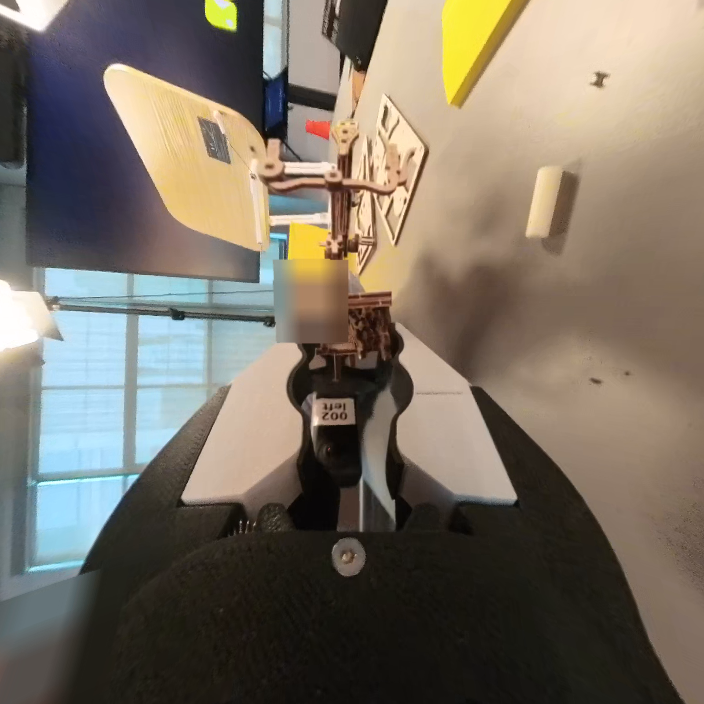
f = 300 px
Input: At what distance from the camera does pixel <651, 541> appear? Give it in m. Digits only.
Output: 0.094
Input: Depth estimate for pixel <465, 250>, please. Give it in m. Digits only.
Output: 0.194
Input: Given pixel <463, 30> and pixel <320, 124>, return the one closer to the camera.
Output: pixel <463, 30>
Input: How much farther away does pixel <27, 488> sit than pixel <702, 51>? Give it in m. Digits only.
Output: 2.326
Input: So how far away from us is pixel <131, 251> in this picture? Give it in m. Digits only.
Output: 1.374
